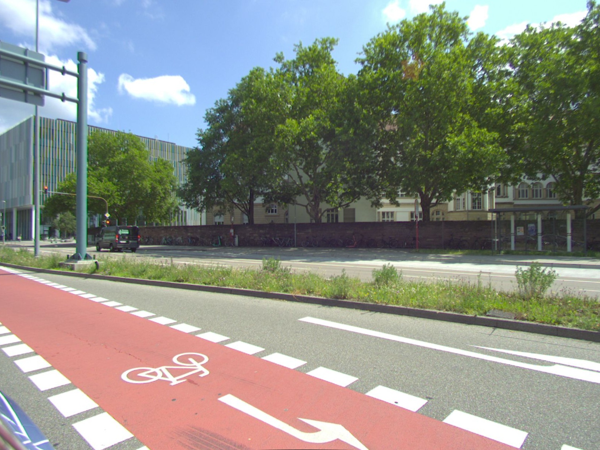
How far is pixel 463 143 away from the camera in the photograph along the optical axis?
24669 millimetres

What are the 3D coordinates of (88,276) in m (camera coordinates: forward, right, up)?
(11.41, -6.36, -1.50)

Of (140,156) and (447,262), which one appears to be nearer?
(447,262)

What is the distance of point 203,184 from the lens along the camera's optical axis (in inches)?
1485

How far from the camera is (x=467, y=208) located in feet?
179

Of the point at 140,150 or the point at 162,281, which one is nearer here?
the point at 162,281

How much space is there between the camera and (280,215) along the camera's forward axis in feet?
193

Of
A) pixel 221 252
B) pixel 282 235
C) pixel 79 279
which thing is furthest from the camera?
pixel 282 235

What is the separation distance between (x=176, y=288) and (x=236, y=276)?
1714 millimetres

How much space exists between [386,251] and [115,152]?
42754 mm

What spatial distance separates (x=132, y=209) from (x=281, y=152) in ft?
144

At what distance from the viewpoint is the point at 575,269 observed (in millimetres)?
15295

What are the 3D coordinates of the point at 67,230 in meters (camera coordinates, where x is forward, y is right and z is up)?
(76.82, -47.17, -0.98)

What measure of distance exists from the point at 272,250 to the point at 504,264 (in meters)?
19.3

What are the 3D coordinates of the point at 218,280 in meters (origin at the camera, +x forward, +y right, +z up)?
(9.20, -2.00, -1.32)

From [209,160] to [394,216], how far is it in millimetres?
33831

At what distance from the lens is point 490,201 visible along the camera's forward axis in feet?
182

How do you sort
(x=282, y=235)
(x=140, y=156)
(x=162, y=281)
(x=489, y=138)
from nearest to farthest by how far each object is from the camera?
1. (x=162, y=281)
2. (x=489, y=138)
3. (x=282, y=235)
4. (x=140, y=156)

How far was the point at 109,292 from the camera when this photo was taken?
8914mm

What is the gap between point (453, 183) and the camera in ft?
79.9

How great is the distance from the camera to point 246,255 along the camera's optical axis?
3016 centimetres

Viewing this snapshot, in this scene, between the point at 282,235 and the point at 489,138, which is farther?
the point at 282,235

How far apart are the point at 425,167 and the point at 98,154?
1912 inches
